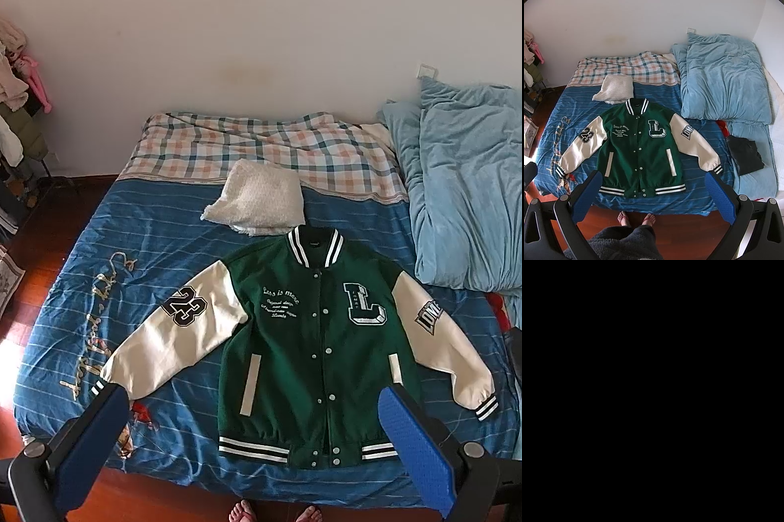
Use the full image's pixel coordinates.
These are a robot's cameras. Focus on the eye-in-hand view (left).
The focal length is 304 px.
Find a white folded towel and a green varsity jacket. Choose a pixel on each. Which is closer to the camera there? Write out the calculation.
White folded towel: at (256, 201), depth ≈ 87.0 cm
Green varsity jacket: at (309, 345), depth ≈ 70.7 cm
Compare the depths: 70.7 < 87.0
Answer: green varsity jacket
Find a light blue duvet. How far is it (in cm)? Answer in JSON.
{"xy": [499, 197], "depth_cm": 69.3}
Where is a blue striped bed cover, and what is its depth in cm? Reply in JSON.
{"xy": [60, 314], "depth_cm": 75.0}
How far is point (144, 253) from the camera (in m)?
0.868
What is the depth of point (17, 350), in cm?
115.3
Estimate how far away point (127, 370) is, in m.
0.664
